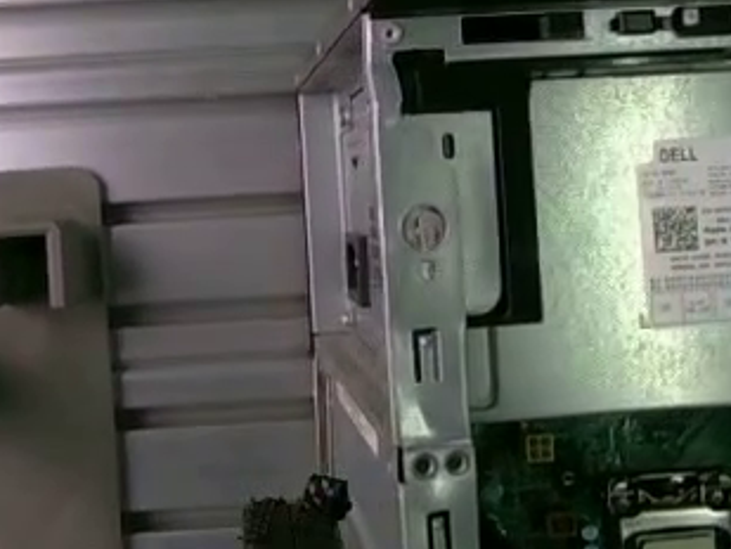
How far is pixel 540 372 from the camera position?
8.67 inches

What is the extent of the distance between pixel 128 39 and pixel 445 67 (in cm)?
19.0

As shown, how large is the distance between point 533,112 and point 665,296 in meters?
0.05

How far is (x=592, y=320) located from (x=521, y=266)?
26mm

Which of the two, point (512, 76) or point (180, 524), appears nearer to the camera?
point (512, 76)

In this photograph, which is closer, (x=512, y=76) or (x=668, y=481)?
(x=512, y=76)

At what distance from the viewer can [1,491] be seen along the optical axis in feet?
1.15

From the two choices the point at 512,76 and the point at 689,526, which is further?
the point at 689,526

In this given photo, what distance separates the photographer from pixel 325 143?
35.4 centimetres

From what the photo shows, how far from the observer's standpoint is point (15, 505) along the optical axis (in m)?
0.35

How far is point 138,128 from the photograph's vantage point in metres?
0.35

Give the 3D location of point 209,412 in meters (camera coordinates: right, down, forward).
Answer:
(-0.061, 0.054, 0.367)

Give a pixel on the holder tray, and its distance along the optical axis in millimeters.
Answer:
(22,543), 352 millimeters

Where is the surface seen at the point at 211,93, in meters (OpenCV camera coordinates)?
(-0.060, -0.070, 0.357)

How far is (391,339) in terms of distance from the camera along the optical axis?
0.659 feet

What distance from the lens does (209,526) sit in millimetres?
370

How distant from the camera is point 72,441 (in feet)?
1.16

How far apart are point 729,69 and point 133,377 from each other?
0.778 feet
